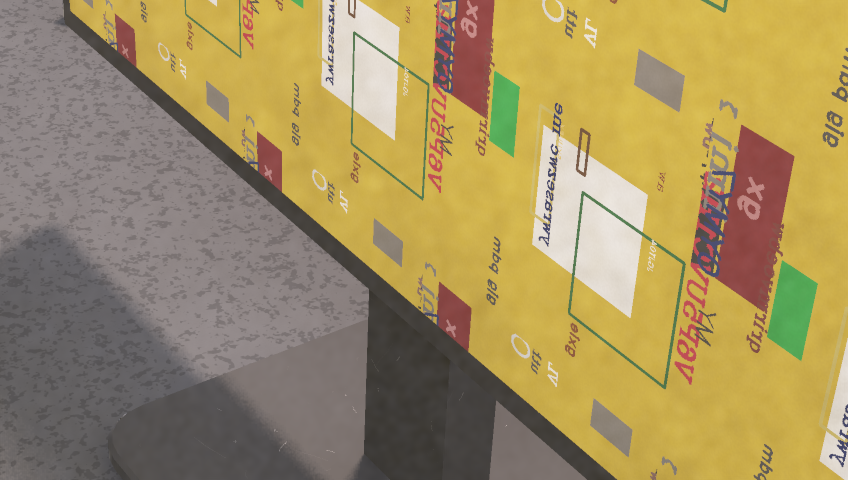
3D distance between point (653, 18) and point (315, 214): 236 mm
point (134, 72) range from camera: 779 mm
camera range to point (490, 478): 712 mm
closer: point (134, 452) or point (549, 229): point (549, 229)
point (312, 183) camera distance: 665 mm
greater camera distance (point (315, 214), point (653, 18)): point (315, 214)
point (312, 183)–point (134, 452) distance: 148 mm
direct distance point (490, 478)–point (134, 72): 252 mm
